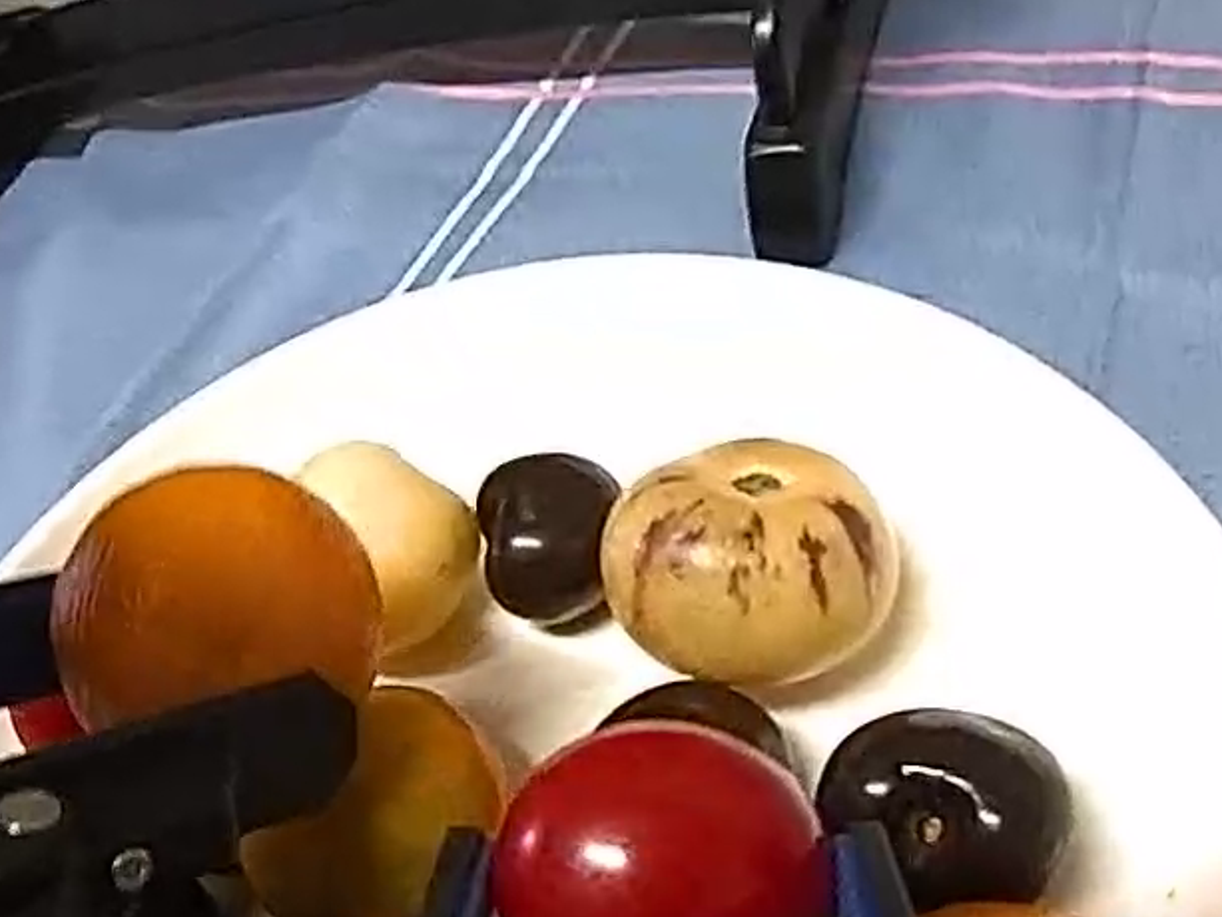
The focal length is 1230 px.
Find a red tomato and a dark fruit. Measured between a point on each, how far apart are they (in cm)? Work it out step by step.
Red tomato: at (660, 874), depth ≈ 10.5 cm
Dark fruit: at (969, 802), depth ≈ 15.0 cm
Offset in the image plane ≈ 3.9 cm
Depth offset = 15.0 − 10.5 = 4.5 cm
Total distance = √(offset in the image plane² + depth offset²) = √(3.9² + 4.5²) = 6.0 cm
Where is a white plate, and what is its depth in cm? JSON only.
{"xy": [1081, 605], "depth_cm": 17.5}
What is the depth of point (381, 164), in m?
0.341
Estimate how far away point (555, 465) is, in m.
0.215
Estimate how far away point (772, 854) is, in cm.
10.8
